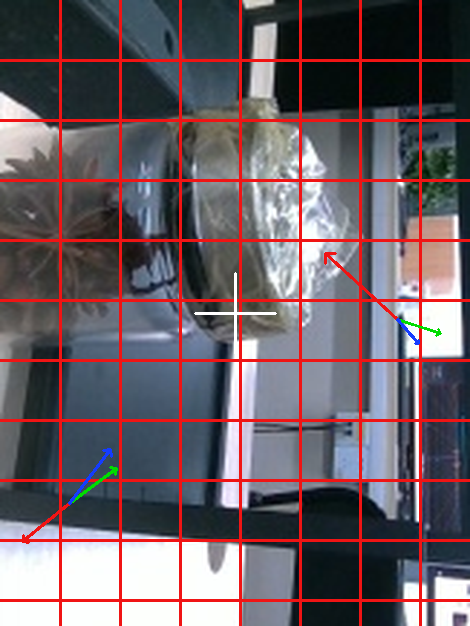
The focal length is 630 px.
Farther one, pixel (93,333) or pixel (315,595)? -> Pixel (315,595).
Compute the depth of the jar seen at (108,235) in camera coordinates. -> 6 inches.
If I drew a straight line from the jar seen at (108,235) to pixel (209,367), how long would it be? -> 12 inches.
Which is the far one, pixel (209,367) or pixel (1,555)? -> Pixel (209,367).
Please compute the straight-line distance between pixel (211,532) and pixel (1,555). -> 4 inches.
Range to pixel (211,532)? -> 8 inches.
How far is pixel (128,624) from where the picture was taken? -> 13 inches.
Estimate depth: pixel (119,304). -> 6 inches.
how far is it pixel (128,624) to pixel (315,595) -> 31 inches.
